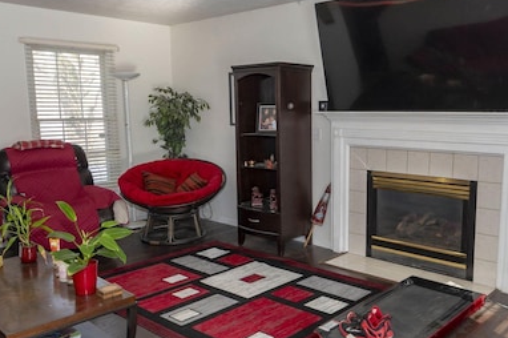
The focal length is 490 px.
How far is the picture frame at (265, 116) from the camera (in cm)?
509.0
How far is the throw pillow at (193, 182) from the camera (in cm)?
531.2
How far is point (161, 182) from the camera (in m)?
5.336
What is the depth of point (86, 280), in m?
2.506
